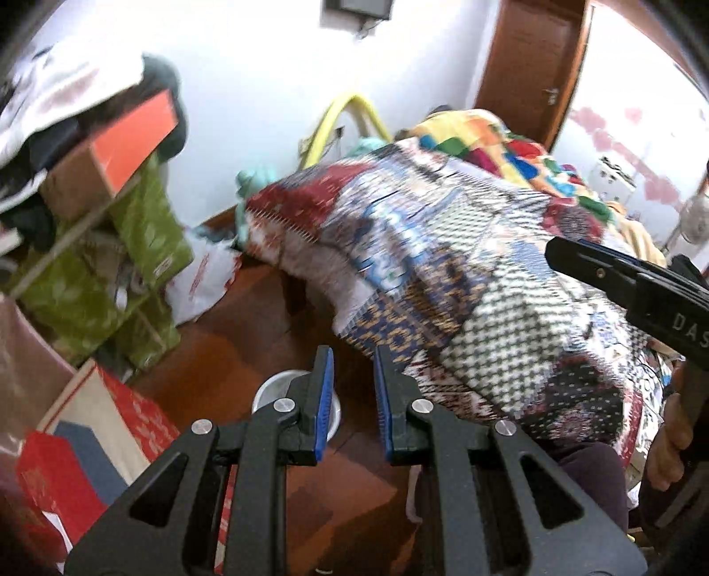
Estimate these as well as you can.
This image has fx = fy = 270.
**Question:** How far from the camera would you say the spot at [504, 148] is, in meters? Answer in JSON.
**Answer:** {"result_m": 0.81}

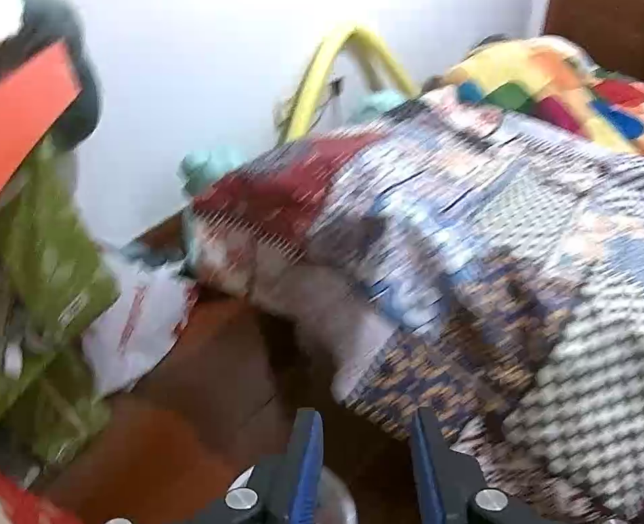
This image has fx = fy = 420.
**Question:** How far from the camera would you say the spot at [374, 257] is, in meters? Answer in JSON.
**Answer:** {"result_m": 0.44}

